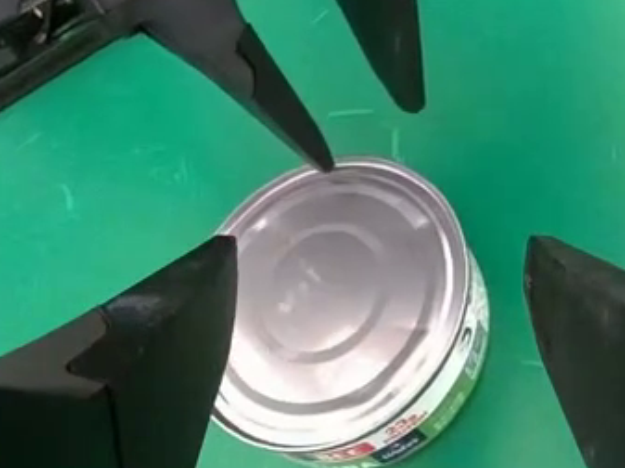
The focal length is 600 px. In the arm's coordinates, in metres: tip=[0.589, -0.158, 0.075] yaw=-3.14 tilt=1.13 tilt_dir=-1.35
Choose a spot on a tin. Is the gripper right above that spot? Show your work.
Tin: pixel (347, 299)
Spot straight below the gripper: (467, 360)
Gap right in the image ≈ -0.027 m
Gap up in the image ≈ 0.018 m
Image right, in the arm's axes = (cos(yaw), sin(yaw)) = (cos(-3.14), sin(-3.14)) = (-1.000, -0.002)
Image up, in the arm's axes = (-sin(yaw), cos(yaw)) = (0.002, -1.000)
Move = gap right × image right + gap up × image up = -0.027 × (-1.000, -0.002) + 0.018 × (0.002, -1.000) = (0.027, -0.018) m
Goal = tip + move = (0.589, -0.158) + (0.027, -0.018) = (0.616, -0.176) m
Distance to move = √(0.027² + (-0.018)²) = 0.032 m
Lined up (within 0.02 m)? 0.032 ≥ 0.02, so no
